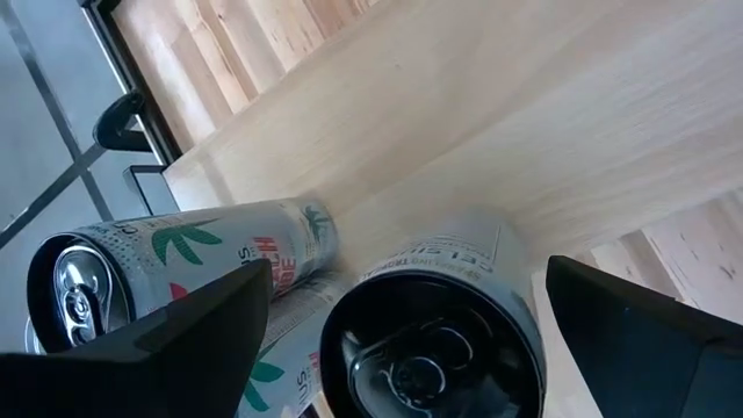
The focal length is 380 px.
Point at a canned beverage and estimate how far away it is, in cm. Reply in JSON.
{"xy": [112, 268], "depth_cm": 12.2}
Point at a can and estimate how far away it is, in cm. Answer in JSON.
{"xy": [437, 355], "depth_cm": 8.3}
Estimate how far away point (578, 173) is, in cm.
21.0
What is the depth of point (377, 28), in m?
0.239
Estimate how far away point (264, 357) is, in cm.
15.7
